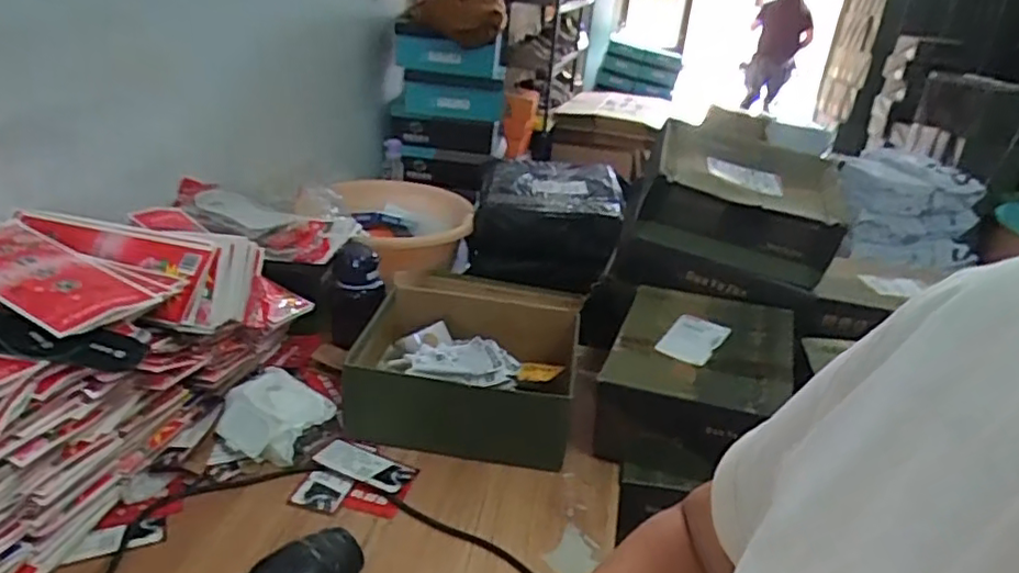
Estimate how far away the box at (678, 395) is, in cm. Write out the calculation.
Edge pixels: (596, 383), (793, 383)
True span ≈ 30.2 cm
Span in the image = 793 - 596 = 197 px
Focal length ≈ 680 px
Depth = focal length × true span / span in the image = 680 × 30.2 / 197 = 104.2 cm
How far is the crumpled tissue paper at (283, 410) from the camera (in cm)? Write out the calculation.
Edge pixels: (215, 432), (337, 408)
True span ≈ 17.4 cm
Span in the image = √((337 - 215)² + (432 - 408)²) = 124 px
Depth = focal length × true span / span in the image = 680 × 17.4 / 124 = 95.4 cm
